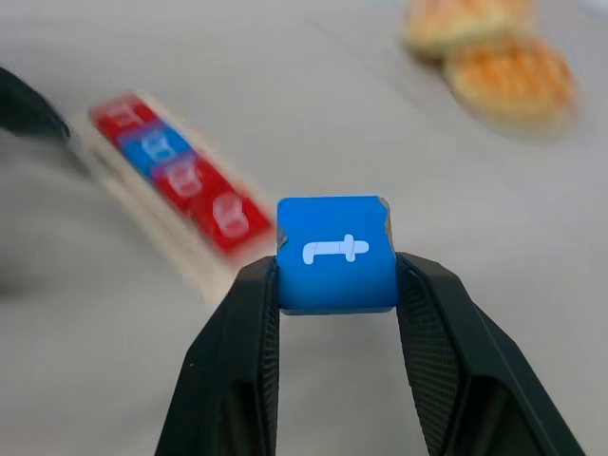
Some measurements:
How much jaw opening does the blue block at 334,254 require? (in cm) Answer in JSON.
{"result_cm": 2.9}
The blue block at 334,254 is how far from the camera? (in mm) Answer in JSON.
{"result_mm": 94}
